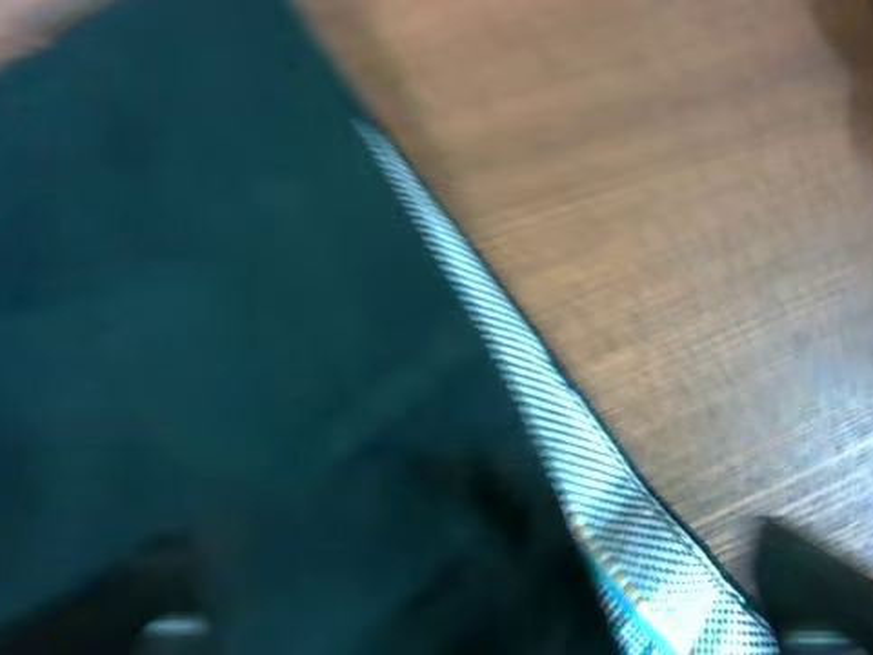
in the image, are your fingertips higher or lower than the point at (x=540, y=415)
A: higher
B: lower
B: lower
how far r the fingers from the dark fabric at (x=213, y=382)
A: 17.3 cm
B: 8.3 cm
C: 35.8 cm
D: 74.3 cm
B: 8.3 cm
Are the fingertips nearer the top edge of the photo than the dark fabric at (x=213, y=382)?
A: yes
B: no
B: no
